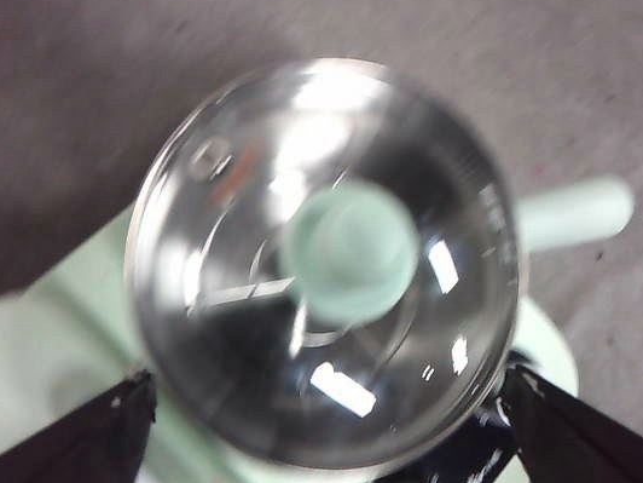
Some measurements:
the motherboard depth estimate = not in frame
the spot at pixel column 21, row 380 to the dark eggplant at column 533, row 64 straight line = no dark eggplant in view
